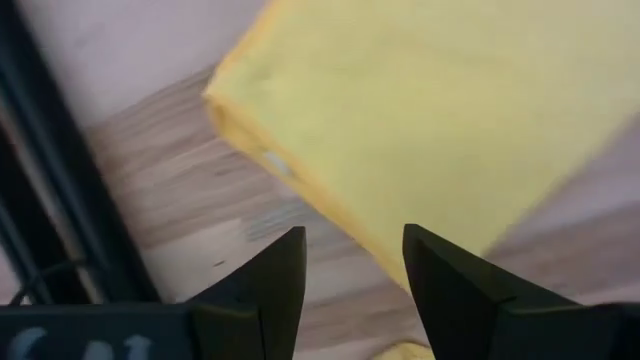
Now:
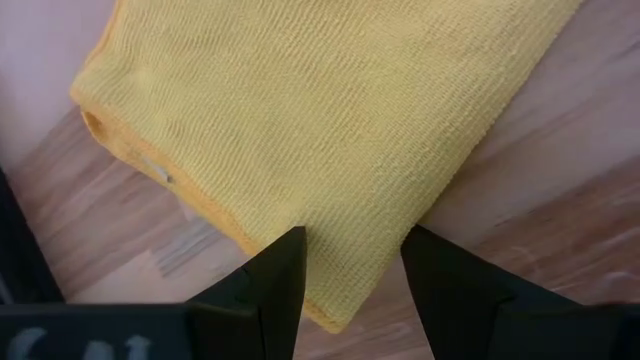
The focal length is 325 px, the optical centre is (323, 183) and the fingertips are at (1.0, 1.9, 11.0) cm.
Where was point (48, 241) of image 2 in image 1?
[127, 196]
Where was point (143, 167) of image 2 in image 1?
[261, 159]
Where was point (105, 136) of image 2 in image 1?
[227, 126]
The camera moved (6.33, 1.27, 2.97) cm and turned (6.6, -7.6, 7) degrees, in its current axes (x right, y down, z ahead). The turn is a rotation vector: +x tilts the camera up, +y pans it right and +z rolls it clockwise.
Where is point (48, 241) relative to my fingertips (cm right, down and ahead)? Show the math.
In image 1: (127, 196)
Lens distortion: small
Corrected for the turn = (127, 196) rotated by (-6.6, 7.6, -7) degrees = (184, 252)
Parallax in x = 184 - 48 = 136 px
Pixels from centre = 184 - 323 = -139 px
Depth = (focal length · move right - pixels from centre · move ahead) / parallax = (325 · 6.33 - (-139) · 2.97) / 136 = (2057.25 - (-412.83)) / 136 = 2470.08 / 136 = 18.2 cm
Right of the camera ≈ -15.6 cm
Down from the camera ≈ 3.3 cm
Offset = (right, down, depth) - fingertips = (-15.6, 3.3, 18.2) - (1.0, 1.9, 11.0) = (-16.6, 1.4, 7.2) cm
Is that point where the fingertips would close? no
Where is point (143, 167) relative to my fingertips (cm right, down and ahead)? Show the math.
In image 1: (261, 159)
Lens distortion: small
Corrected for the turn = (261, 159) rotated by (-6.6, 7.6, -7) degrees = (305, 202)
Parallax in x = 305 - 143 = 162 px
Pixels from centre = 305 - 323 = -18 px
Depth = (focal length · move right - pixels from centre · move ahead) / parallax = (325 · 6.33 - (-18) · 2.97) / 162 = (2057.25 - (-53.46)) / 162 = 2110.71 / 162 = 13.0 cm
Right of the camera = (x - centre x) · depth / focal length = (143 - 323) · 13.0 / 325 = -7.2 cm
Down from the camera = (y - centre y) · depth / focal length = (167 - 183) · 13.0 / 325 = -0.6 cm
Offset = (right, down, depth) - fingertips = (-7.2, -0.6, 13.0) - (1.0, 1.9, 11.0) = (-8.2, -2.5, 2.0) cm
Is that point where the fingertips would close? no
